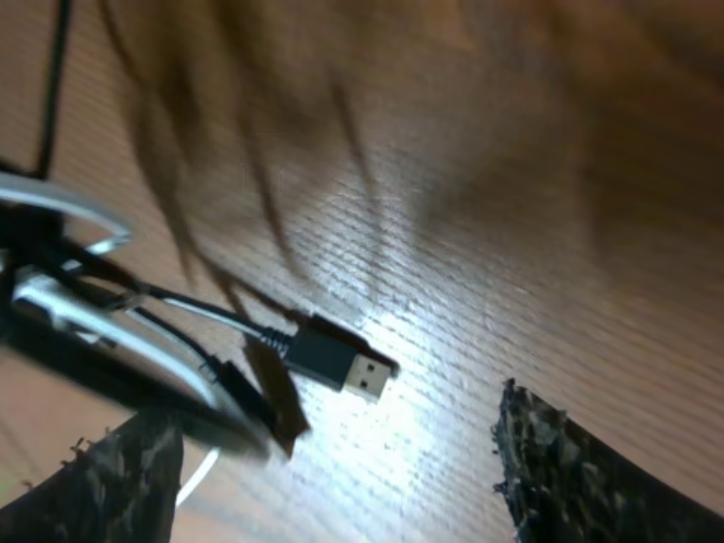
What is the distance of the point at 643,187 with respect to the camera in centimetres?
12.5

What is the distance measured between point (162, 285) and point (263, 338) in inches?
1.83

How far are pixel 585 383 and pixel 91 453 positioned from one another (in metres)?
0.124

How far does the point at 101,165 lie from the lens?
17.7 cm

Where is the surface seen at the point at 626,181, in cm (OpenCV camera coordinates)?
(6.5, -2.2, 12.6)

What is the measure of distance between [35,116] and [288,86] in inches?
4.43

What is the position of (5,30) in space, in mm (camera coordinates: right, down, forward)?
(-139, -94, 179)

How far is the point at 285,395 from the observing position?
0.569ft

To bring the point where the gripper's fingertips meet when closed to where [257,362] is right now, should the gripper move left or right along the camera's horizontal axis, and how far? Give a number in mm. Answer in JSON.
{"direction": "left", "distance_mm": 31}

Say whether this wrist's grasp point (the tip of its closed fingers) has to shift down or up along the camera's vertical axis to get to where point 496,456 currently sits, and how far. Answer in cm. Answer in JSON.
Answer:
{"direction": "down", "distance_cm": 2.2}

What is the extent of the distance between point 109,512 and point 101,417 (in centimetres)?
16.5

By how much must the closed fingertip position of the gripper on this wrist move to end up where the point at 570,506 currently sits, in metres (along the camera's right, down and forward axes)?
(0.037, -0.001, -0.022)

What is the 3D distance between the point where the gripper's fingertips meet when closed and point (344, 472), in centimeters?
8.6

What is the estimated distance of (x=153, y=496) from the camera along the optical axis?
8.2cm

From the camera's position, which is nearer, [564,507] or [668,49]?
[564,507]

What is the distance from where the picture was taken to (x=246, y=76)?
0.496 feet

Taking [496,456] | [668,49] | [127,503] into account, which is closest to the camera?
[127,503]

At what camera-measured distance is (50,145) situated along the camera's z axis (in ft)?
0.602

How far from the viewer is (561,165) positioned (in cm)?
12.9

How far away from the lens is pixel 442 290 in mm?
147

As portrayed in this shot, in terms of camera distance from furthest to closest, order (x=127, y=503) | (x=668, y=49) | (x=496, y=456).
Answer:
1. (x=496, y=456)
2. (x=668, y=49)
3. (x=127, y=503)

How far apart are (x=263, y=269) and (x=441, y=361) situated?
2.58 inches

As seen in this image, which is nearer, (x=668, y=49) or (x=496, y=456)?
(x=668, y=49)

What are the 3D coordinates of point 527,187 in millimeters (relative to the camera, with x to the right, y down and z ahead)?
(44, -22, 133)

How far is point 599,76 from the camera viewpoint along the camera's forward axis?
0.401ft

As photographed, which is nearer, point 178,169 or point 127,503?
point 127,503
